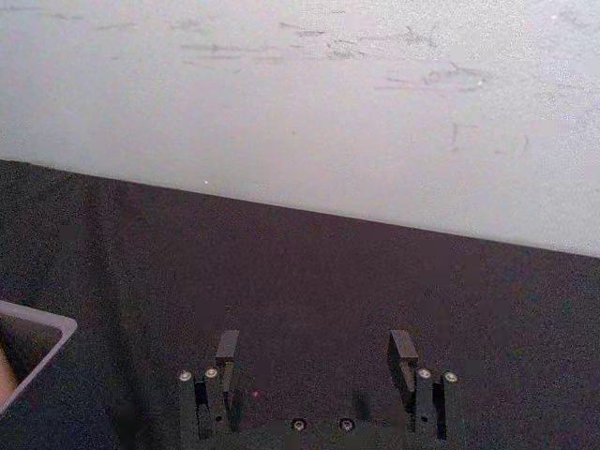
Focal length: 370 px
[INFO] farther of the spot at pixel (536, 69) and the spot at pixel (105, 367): the spot at pixel (536, 69)
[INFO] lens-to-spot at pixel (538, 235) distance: 37.7 centimetres
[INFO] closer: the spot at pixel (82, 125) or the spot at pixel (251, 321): the spot at pixel (251, 321)
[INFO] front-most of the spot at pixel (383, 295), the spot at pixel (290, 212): the spot at pixel (383, 295)
